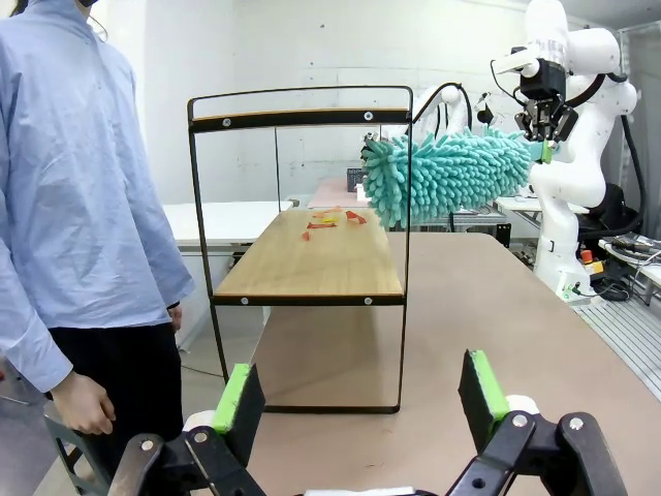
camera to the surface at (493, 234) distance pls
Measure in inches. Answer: I'd estimate 81.9 inches.
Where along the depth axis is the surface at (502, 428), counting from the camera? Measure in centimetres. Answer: The surface at (502, 428) sits about 8.6 centimetres away.
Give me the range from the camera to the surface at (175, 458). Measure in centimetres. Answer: 9.1 centimetres.
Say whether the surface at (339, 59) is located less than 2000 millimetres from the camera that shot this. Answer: No
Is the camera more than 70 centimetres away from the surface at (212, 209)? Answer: Yes
